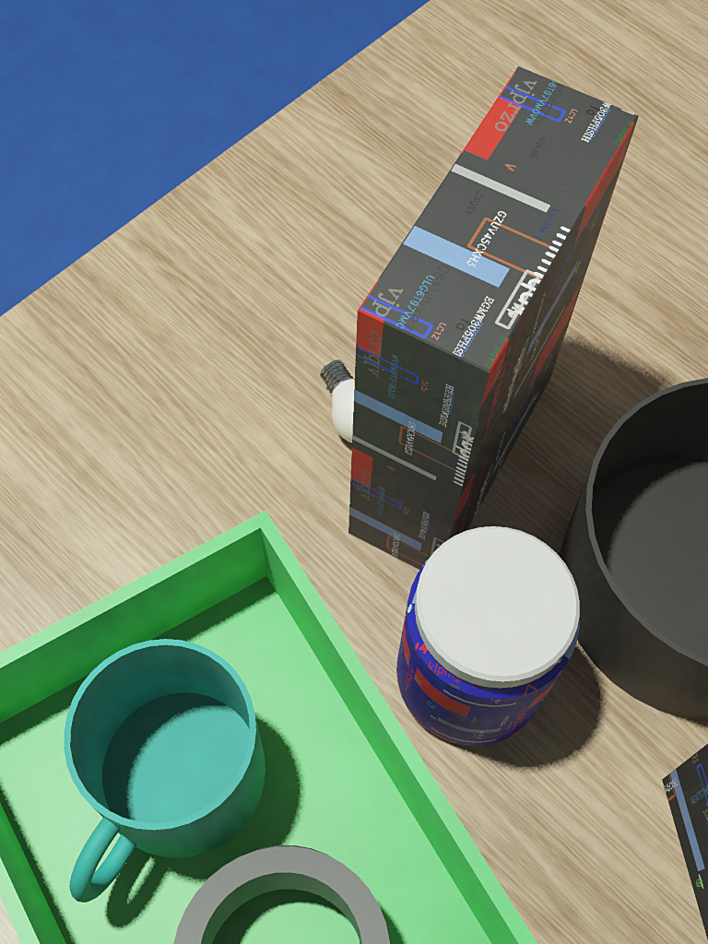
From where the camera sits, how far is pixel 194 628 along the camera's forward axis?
671 millimetres

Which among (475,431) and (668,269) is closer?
(475,431)

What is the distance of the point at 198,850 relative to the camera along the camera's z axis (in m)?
0.605

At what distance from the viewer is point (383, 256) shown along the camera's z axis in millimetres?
790

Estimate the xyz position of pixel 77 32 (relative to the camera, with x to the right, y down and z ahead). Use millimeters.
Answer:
(-404, -643, 1717)

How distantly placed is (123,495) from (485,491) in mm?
218

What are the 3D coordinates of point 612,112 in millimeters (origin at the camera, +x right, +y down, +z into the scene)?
(118, -164, 536)

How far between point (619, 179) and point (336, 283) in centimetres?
21.8

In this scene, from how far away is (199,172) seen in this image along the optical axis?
0.818 metres

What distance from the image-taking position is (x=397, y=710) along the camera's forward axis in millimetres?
655

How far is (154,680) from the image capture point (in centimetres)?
62.1

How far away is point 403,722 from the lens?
652 millimetres

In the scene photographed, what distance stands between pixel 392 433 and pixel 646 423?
17.8cm

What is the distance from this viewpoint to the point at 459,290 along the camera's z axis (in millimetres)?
492

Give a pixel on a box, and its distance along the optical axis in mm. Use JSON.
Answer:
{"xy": [477, 312], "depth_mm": 487}

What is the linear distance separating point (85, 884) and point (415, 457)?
0.830ft

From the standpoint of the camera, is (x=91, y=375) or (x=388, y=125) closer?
(x=91, y=375)

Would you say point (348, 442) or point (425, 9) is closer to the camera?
point (348, 442)
